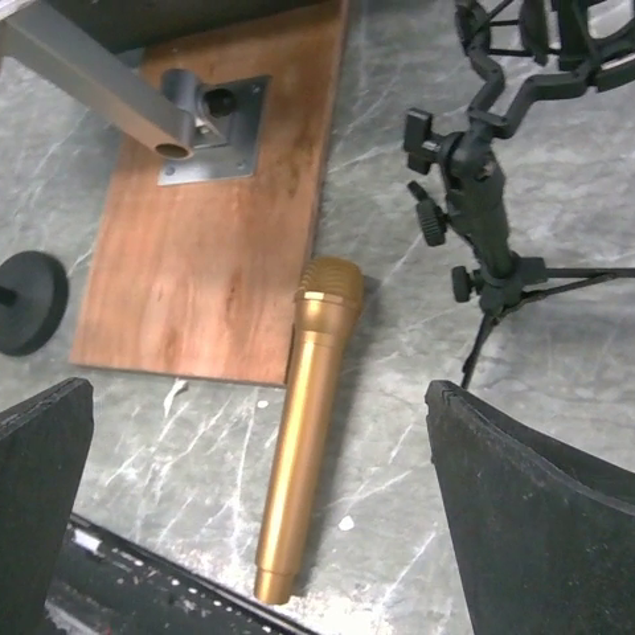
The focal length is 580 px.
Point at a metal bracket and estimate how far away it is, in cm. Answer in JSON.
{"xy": [228, 105], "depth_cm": 47.0}
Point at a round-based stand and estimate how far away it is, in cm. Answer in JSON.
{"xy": [21, 323], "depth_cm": 55.9}
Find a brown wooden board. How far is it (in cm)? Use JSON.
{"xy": [204, 244], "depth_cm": 48.9}
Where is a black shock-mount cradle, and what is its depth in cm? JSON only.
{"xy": [601, 62], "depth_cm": 20.0}
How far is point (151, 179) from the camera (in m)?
0.538
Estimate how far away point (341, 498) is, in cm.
39.3
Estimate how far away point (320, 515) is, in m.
0.396
